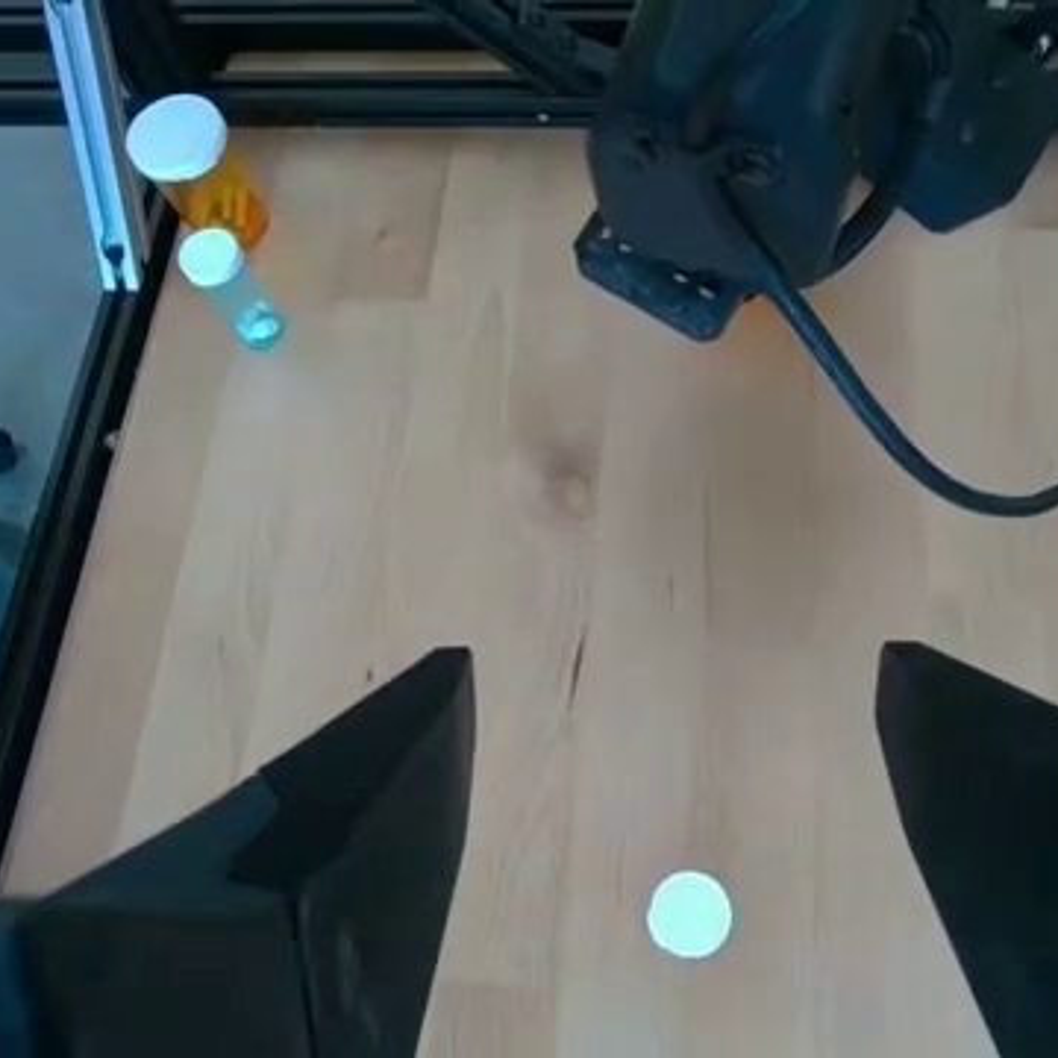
To set a sponge in the same half of the image as the bottle at pixel <213, 268>, should the robot put it in the left or right half?
left

Going by the picture, should the bottle at pixel <213, 268> be shifted right or left to make it more off-centre?
left

